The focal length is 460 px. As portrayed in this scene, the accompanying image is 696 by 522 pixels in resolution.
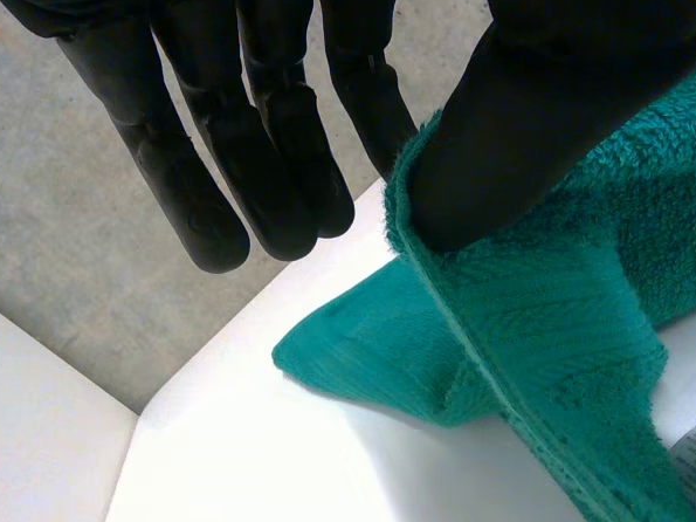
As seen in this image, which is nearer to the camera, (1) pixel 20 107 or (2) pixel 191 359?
(1) pixel 20 107

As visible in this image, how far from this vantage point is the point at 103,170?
0.592m

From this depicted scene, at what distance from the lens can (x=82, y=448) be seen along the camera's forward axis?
0.512m

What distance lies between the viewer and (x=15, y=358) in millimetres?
542

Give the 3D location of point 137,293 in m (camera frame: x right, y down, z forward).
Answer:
(-0.296, 0.045, 0.637)

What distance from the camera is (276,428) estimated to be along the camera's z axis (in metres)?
0.340

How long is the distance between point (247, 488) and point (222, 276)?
1.305 feet

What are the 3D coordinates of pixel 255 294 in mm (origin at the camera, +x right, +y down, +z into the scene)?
(-137, 50, 678)

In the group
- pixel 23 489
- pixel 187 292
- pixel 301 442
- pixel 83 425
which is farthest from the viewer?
pixel 187 292

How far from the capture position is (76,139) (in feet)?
1.892

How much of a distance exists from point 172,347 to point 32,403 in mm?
191

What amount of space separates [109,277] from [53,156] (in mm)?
171

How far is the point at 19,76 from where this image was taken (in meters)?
0.546

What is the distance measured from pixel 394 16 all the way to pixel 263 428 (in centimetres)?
57.1

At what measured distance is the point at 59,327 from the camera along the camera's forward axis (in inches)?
24.48

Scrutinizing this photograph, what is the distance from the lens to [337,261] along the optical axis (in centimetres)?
54.6

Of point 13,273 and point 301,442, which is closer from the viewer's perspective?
point 301,442

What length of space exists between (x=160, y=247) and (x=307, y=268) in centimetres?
20.9

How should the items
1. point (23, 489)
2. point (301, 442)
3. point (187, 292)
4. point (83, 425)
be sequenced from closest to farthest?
point (301, 442), point (23, 489), point (83, 425), point (187, 292)

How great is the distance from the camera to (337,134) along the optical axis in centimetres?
65.9

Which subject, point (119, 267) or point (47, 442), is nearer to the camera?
point (47, 442)

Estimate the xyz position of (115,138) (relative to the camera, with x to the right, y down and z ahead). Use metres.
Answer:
(-0.302, -0.158, 0.588)

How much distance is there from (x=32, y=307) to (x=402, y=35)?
635mm
